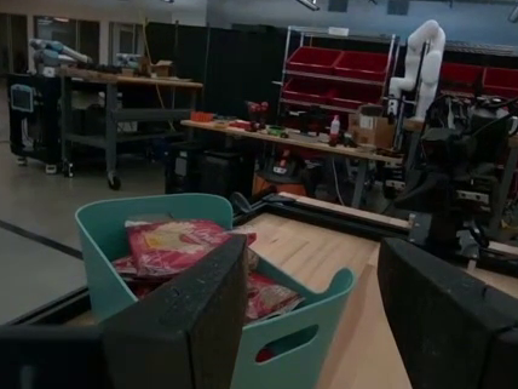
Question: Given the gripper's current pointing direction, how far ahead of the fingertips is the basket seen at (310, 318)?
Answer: 133 mm.

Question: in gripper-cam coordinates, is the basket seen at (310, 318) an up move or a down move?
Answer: Down.

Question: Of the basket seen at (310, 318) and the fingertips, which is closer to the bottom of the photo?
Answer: The basket seen at (310, 318).

